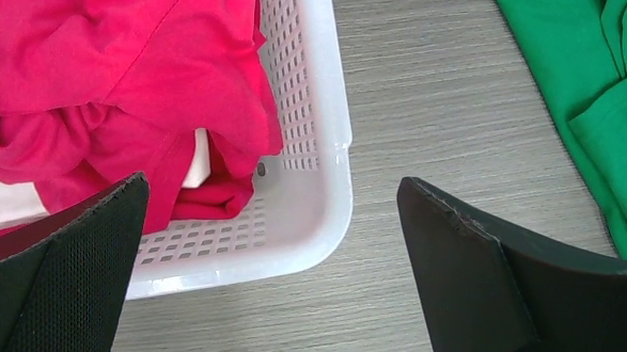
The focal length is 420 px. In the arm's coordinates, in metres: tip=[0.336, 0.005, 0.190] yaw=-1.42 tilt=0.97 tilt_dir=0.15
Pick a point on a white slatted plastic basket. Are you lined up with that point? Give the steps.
White slatted plastic basket: pixel (293, 223)
Spot straight below the gripper: (278, 178)
Error right in the image ≈ 0.009 m
Error up in the image ≈ -0.026 m
Image right, in the arm's axes = (cos(yaw), sin(yaw)) = (cos(-1.42), sin(-1.42)) = (0.150, -0.989)
Image up, in the arm's axes = (-sin(yaw), cos(yaw)) = (0.989, 0.150)
Move = error right × image right + error up × image up = 0.009 × (0.150, -0.989) + (-0.026) × (0.989, 0.150) = (-0.024, -0.013) m
Goal = tip + move = (0.336, 0.005) + (-0.024, -0.013) = (0.312, -0.008) m
Distance to move = √((-0.024)² + (-0.013)²) = 0.027 m
Lined up (within 0.02 m)? 0.027 ≥ 0.02, so no
